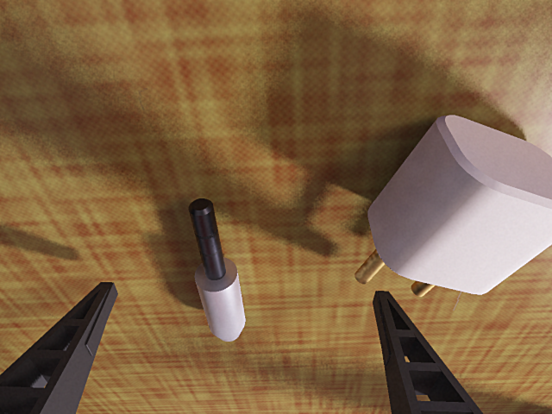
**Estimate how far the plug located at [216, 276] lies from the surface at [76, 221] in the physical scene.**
Approx. 4.3 centimeters

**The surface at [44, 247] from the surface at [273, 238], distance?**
Approx. 7.2 centimeters

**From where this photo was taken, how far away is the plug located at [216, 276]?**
Approx. 11.7 centimeters

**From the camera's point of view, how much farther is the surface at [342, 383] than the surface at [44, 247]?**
Approx. 7.8 centimeters

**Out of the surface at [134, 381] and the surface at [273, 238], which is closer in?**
The surface at [273, 238]

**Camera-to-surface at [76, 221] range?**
Approx. 11.4 centimeters

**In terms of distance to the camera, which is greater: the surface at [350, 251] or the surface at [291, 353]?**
The surface at [291, 353]

